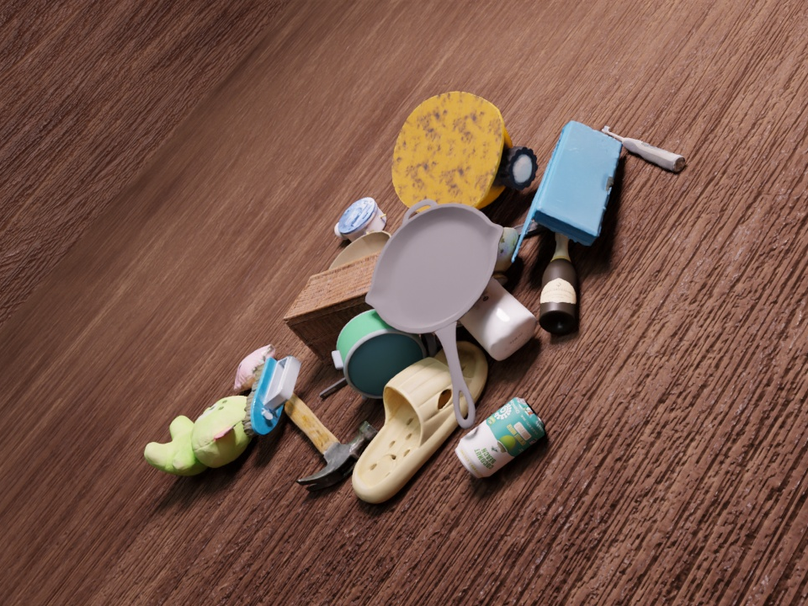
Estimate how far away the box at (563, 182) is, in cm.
110.1
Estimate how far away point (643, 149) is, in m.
1.111
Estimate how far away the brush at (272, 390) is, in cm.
123.2
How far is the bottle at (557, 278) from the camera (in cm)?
103.8
